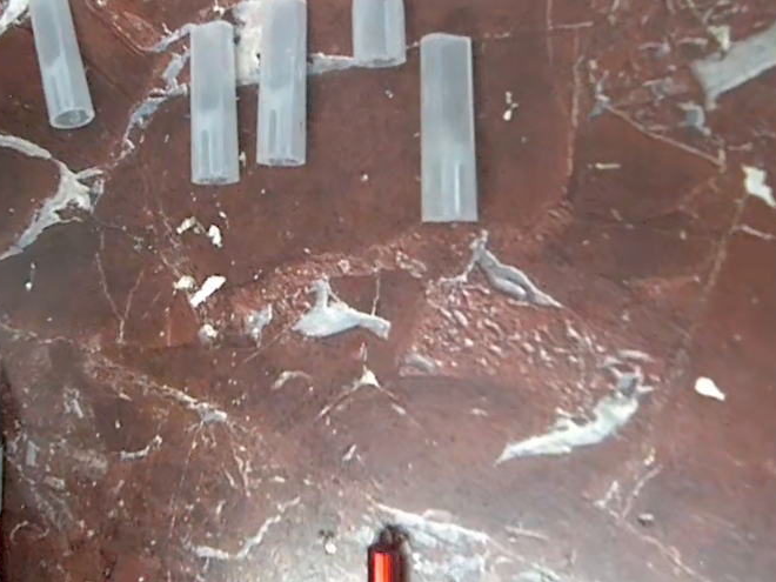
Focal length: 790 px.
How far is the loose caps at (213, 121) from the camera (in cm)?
20.4
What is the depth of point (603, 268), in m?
0.174
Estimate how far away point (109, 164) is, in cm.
23.6
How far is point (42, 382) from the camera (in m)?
0.246
